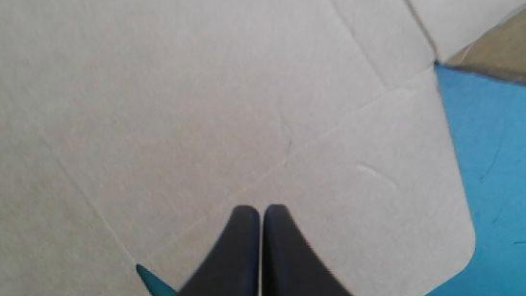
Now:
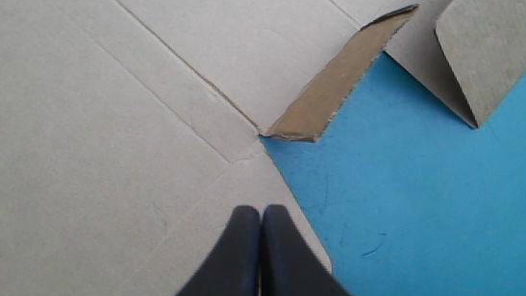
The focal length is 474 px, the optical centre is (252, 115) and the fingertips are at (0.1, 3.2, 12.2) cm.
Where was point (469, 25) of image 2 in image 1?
out of view
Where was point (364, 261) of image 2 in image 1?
[515, 251]
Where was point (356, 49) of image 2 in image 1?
out of view
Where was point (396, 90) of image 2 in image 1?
out of view
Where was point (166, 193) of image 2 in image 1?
[299, 107]
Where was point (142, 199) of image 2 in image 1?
[269, 106]
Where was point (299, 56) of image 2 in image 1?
out of view
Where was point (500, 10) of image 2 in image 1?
out of view
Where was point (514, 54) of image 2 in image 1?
out of view
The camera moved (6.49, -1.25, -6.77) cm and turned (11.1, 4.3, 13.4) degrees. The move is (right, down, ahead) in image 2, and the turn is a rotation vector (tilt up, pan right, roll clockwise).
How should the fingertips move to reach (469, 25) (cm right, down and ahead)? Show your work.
Same point in image 1: out of view, so can't triangulate
Estimated depth: about 28.1 cm
Right of the camera: about 12.7 cm
Down from the camera: about -5.3 cm
From the fingertips = (right, down, depth) - fingertips = (12.7, -5.3, 28.1) - (0.1, 3.2, 12.2) = (12.6, -8.5, 15.9) cm
Between the fingers? no
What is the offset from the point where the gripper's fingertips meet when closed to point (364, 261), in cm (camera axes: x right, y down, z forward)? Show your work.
Same point in image 1: (515, 251)
Lens distortion: small
Corrected for the turn = (515, 251) rotated by (-11.1, -4.3, -13.4) degrees = (520, 284)
Shift in x = 520 - 364 = 156 px
Pixels from centre = 520 - 252 = 268 px
Depth = (focal length * move right - pixels from centre * move ahead) / shift = (474 * 6.49 - 268 * (-6.77)) / 156 = (3076.26 - (-1814.36)) / 156 = 4890.62 / 156 = 31.4 cm
Right of the camera = (x - centre x) * depth / focal length = (364 - 252) * 31.4 / 474 = 7.4 cm
Down from the camera = (y - centre y) * depth / focal length = (261 - 115) * 31.4 / 474 = 9.7 cm
From the fingertips = (right, down, depth) - fingertips = (7.4, 9.7, 31.4) - (0.1, 3.2, 12.2) = (7.3, 6.5, 19.2) cm
Between the fingers? no
